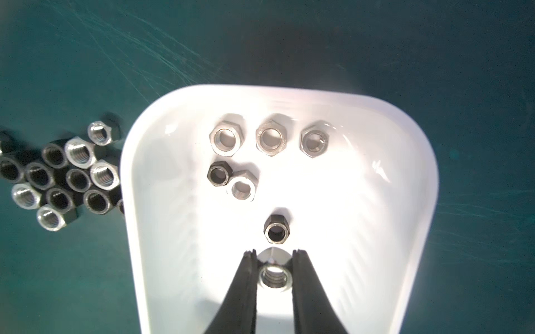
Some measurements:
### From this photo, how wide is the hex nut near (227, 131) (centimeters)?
2.4

